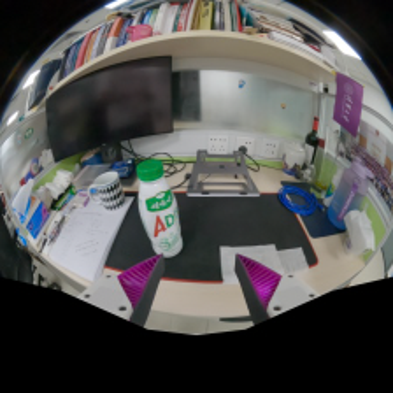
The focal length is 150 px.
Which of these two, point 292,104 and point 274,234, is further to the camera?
point 292,104

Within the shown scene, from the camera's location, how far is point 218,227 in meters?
0.38

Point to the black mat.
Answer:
[228,232]

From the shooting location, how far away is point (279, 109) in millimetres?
515

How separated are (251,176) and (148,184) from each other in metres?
0.47

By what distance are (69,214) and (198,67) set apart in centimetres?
72.6

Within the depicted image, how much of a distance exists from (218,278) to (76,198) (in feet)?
1.72

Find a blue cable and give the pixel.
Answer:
(302, 201)

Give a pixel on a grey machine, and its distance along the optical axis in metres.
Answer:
(221, 169), 0.535 metres

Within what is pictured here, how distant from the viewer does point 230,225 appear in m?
0.38

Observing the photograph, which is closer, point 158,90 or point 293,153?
point 158,90

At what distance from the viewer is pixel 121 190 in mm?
419

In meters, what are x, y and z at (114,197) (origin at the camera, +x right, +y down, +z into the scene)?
(-0.234, 0.005, 0.391)

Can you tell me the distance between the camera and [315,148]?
49.5cm

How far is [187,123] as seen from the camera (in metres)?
0.59

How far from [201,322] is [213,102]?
4.374ft

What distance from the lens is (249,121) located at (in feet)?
1.87

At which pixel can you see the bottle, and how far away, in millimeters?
[160, 208], 227 millimeters

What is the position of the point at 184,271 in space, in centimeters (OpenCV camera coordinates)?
(-2.5, 15.3, 28.4)

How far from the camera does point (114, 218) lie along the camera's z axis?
384 millimetres

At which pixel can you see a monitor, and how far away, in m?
(109, 109), 0.422 m

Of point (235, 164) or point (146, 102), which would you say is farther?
point (235, 164)
